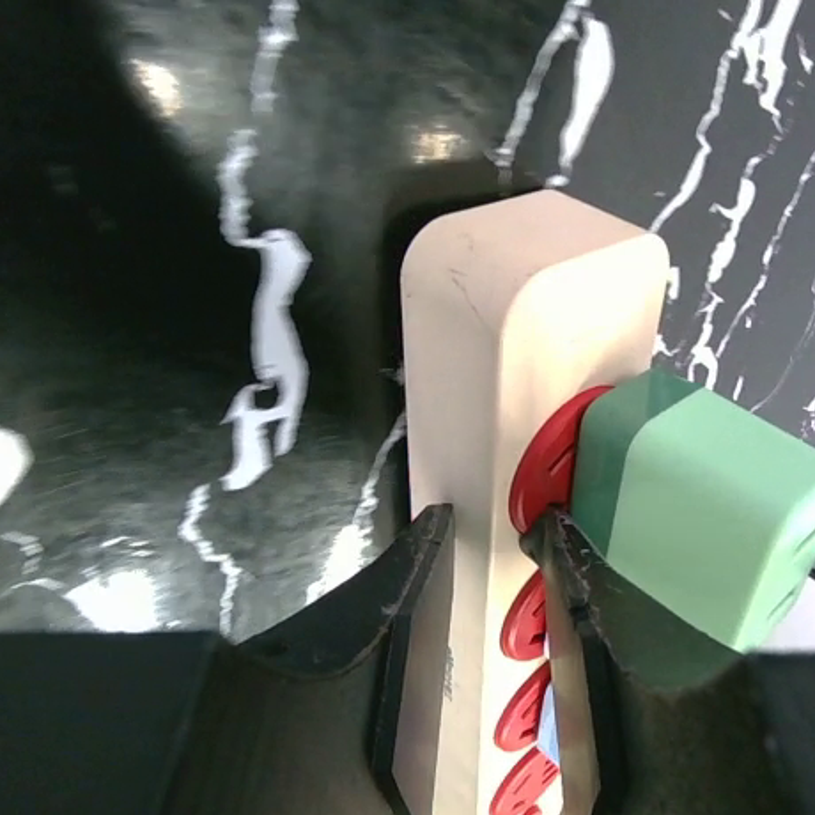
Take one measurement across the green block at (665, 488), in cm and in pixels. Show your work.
Real size ≈ 4.9 cm
Opposite edges: (580, 442), (808, 567)
Size in the image = √((808 − 580)² + (567 − 442)²) = 260 px
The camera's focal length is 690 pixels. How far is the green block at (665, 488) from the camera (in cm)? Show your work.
Depth = focal length × real size / size in the image = 690 × 4.9 / 260 = 13.0 cm
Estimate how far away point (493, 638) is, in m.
0.164
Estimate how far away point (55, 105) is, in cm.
8.9
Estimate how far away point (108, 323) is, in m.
0.107
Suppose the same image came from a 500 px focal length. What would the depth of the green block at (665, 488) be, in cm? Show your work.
Depth = focal length × real size / size in the image = 500 × 4.9 / 260 = 9.4 cm
